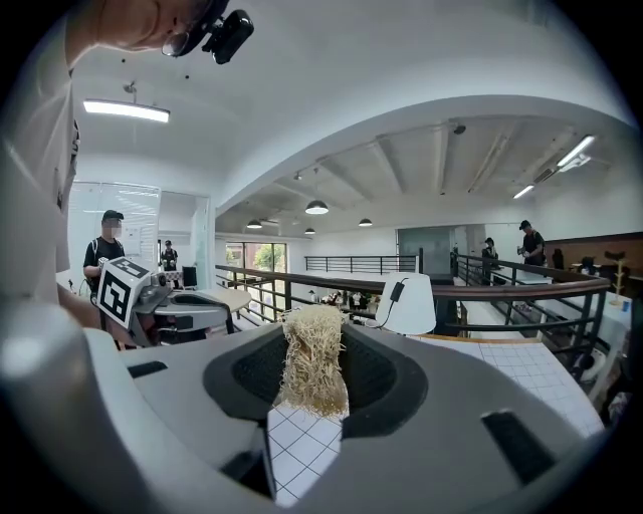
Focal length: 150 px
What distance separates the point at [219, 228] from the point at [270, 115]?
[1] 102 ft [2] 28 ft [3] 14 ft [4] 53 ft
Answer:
[3]
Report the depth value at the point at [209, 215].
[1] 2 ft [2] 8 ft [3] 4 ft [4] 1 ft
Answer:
[2]
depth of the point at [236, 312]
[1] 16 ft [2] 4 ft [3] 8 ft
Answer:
[3]
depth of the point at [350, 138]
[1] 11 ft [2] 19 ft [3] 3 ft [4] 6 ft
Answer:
[3]
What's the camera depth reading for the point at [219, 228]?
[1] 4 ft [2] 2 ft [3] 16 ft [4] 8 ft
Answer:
[3]
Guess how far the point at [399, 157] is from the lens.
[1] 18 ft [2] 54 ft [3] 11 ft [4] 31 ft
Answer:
[3]
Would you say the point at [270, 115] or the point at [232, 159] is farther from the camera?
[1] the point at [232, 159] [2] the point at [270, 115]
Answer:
[1]
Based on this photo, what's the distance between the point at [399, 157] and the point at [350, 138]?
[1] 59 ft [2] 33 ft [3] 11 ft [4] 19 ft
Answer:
[3]
